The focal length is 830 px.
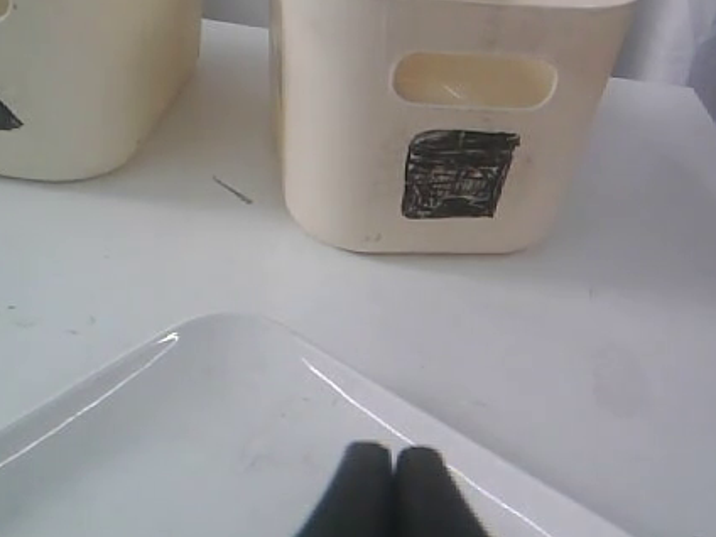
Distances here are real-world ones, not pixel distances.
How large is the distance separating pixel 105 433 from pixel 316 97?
0.18 metres

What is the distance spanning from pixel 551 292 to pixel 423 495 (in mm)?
374

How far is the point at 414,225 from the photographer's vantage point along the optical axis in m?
0.46

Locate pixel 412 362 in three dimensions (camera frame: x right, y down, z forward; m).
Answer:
(0.026, 0.045, 0.398)

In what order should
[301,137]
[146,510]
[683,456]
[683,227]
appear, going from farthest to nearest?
[683,227] > [301,137] > [683,456] > [146,510]

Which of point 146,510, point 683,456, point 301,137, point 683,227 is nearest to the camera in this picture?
point 146,510

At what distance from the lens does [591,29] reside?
1.229ft

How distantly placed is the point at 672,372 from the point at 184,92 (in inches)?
15.99

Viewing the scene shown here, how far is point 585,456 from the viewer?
14.01 inches

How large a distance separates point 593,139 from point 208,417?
410 millimetres

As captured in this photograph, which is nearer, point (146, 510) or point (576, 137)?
point (146, 510)

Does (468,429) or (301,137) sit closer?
(468,429)

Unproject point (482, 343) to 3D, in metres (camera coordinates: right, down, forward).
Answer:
(0.062, 0.038, 0.415)

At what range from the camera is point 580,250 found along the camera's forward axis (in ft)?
1.63

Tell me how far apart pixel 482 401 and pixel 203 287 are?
15.4 cm

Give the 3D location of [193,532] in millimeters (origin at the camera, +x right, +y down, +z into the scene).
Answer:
(-58, 94, 300)

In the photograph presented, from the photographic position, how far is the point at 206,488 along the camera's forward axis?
0.32m

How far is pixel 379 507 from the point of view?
9.5cm

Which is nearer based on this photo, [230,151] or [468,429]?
[468,429]

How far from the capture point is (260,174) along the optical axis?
538mm

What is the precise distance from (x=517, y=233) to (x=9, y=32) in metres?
0.28

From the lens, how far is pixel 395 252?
470 mm

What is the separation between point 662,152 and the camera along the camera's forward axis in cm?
62.5
